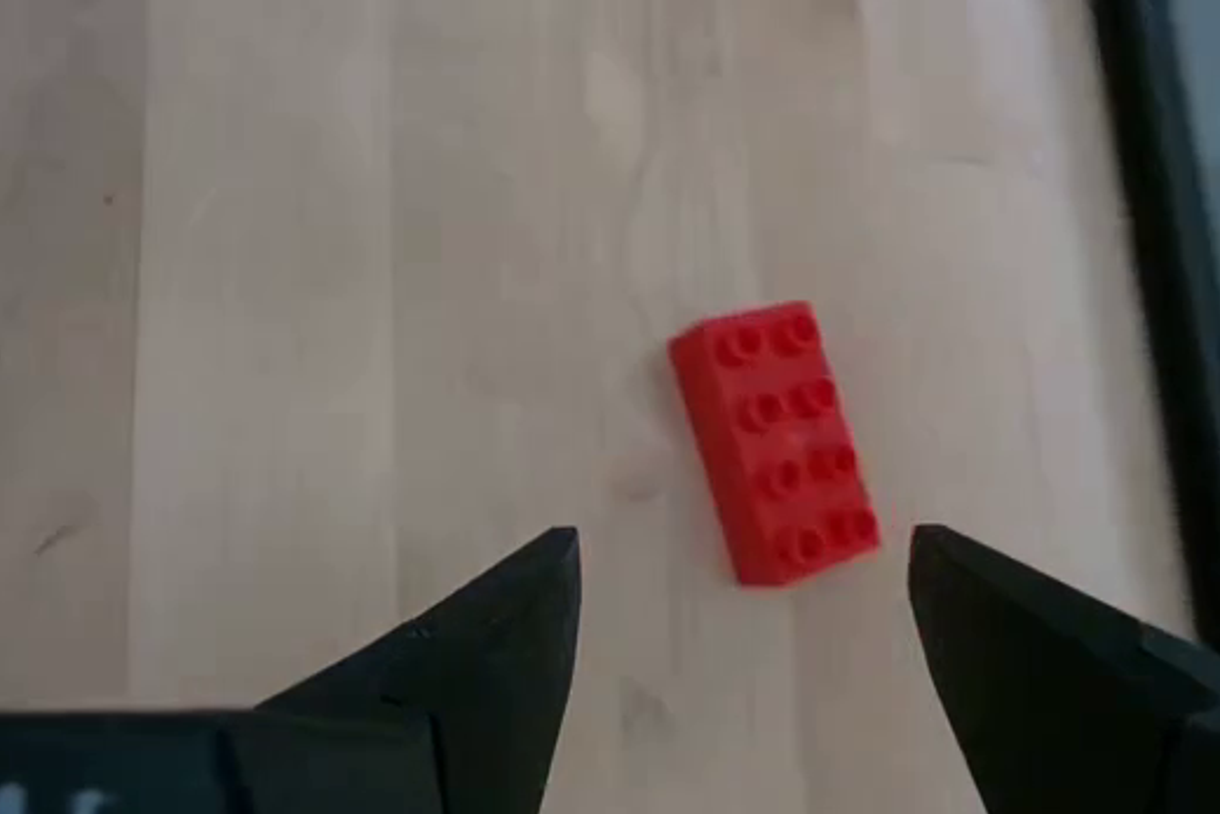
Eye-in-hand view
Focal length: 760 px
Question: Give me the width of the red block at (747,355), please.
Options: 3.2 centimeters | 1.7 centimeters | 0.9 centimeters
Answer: 3.2 centimeters

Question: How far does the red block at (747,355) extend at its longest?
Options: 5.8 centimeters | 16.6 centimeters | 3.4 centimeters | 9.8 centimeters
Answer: 5.8 centimeters

